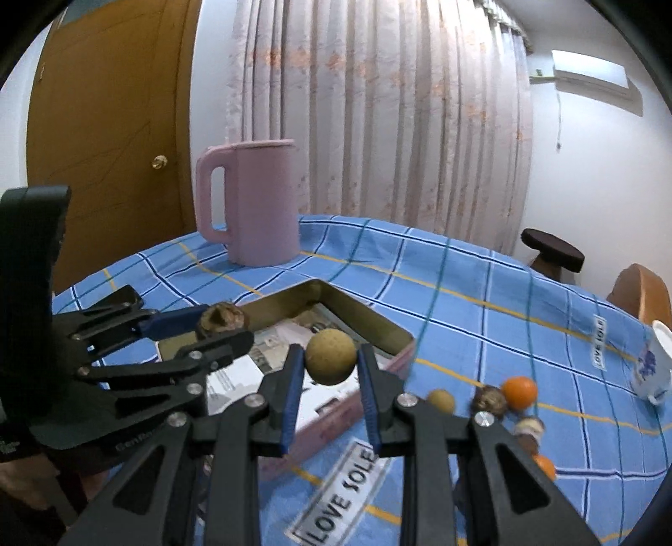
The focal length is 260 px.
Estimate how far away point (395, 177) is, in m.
1.22
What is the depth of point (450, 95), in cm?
103.7
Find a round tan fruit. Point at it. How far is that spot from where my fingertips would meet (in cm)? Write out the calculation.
Where the fingertips would meet: at (330, 358), depth ~ 12.9 cm
Round tan fruit: at (331, 356), depth ~ 11.0 cm
Forward = object depth - fingertip depth = 11.0 - 12.9 = -1.9 cm
Right of the fingertips ~ 0.0 cm
Down from the fingertips ~ -0.6 cm
Total distance = sqrt(forward**2 + right**2 + down**2) = sqrt((-1.9)**2 + 0.0**2 + (-0.6)**2) = 2.0 cm
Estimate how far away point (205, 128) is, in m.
0.78
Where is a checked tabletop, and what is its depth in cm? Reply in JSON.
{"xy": [483, 302], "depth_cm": 33.2}
